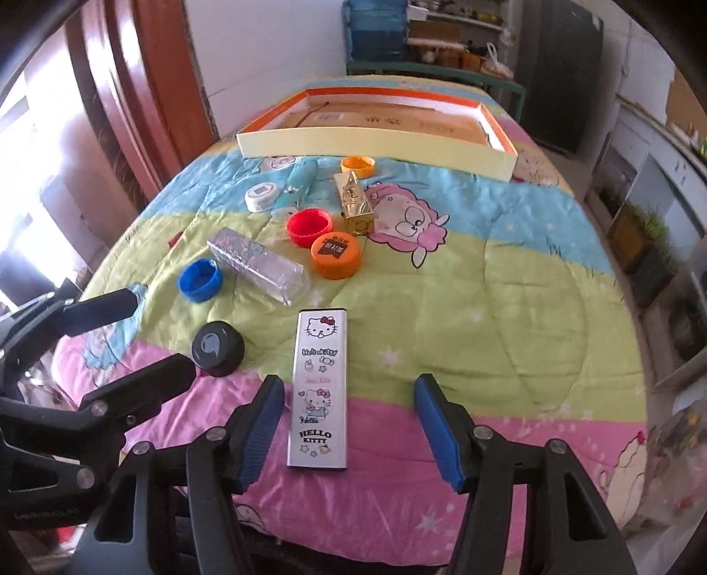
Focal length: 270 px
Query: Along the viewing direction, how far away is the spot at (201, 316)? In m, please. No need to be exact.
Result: 0.15 meters.
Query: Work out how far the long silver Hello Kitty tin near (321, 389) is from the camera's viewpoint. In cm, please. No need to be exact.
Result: 12 centimeters.
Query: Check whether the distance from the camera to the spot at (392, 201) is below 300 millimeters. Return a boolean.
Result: True
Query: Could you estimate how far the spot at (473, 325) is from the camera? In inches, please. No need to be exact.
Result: 5 inches.
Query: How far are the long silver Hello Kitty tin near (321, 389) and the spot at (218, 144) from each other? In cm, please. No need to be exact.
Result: 39 centimeters.
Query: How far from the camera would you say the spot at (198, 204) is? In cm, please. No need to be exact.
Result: 22 centimeters.
